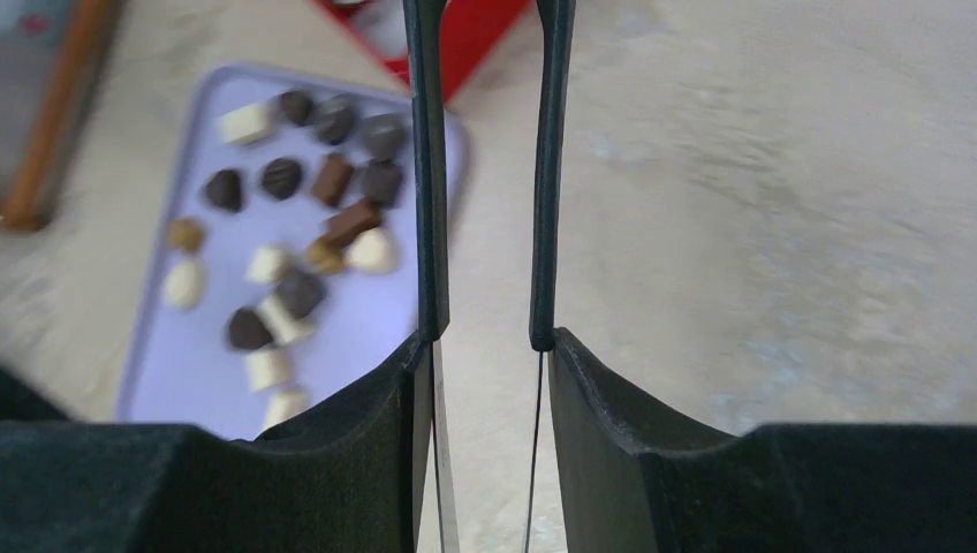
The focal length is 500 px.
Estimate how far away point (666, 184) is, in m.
0.290
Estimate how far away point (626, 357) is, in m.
0.294
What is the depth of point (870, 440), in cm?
3.4
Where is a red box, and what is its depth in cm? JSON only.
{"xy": [476, 22], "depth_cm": 28.4}
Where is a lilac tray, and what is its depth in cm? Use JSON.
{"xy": [184, 379], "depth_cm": 37.7}
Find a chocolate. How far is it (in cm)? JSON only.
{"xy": [282, 172], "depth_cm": 34.2}
